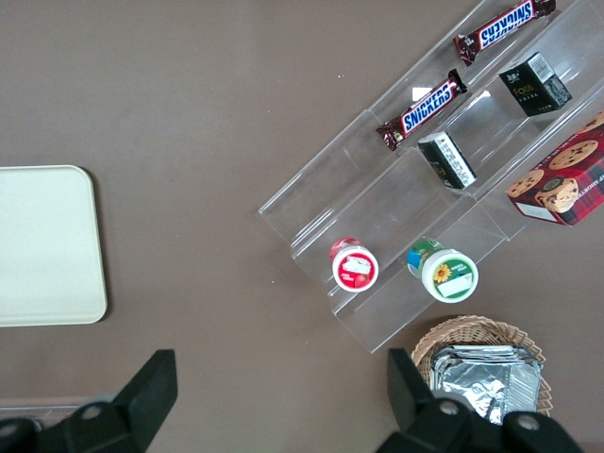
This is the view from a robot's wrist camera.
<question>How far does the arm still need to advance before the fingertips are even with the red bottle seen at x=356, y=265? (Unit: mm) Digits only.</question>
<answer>280</answer>
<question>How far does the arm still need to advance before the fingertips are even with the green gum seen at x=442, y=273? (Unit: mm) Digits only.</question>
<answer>219</answer>
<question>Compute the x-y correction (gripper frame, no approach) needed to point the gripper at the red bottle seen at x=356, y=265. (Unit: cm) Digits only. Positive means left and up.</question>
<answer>-6.8, -2.9</answer>
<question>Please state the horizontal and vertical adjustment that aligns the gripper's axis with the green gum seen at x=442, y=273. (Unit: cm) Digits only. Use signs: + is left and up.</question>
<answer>-14.8, -2.2</answer>
